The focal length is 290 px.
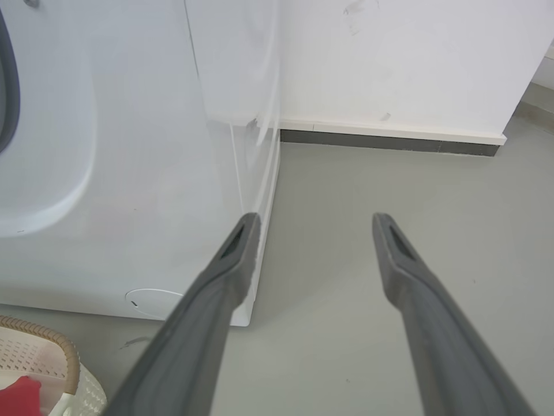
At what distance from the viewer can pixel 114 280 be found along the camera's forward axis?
1.282 feet

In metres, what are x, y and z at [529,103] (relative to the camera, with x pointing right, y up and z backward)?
(1.005, 0.421, -0.992)

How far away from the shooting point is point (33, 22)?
191mm

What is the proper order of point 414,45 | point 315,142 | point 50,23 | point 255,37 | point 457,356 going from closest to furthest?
point 457,356 → point 50,23 → point 255,37 → point 414,45 → point 315,142

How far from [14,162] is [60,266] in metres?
0.149

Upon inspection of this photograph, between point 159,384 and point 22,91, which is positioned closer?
point 159,384

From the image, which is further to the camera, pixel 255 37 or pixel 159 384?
pixel 255 37

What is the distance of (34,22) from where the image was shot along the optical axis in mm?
190

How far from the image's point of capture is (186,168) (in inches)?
9.37

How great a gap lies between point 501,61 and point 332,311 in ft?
2.428

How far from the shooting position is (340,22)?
2.155 feet

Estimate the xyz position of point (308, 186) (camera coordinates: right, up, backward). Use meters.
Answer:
(0.084, 0.059, -0.755)

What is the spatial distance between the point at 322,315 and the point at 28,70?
48.7 cm

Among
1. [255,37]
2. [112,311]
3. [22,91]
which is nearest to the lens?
[22,91]

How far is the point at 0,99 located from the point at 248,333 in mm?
427

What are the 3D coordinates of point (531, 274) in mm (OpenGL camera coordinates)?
(541, -143, -534)

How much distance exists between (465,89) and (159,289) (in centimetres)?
84.3

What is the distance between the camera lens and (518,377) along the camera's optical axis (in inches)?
15.92

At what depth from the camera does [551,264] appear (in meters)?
0.547

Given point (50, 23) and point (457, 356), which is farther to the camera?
point (50, 23)

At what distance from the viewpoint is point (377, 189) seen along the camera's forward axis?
0.738 meters

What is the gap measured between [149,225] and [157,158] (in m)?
0.092

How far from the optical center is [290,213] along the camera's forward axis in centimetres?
69.0
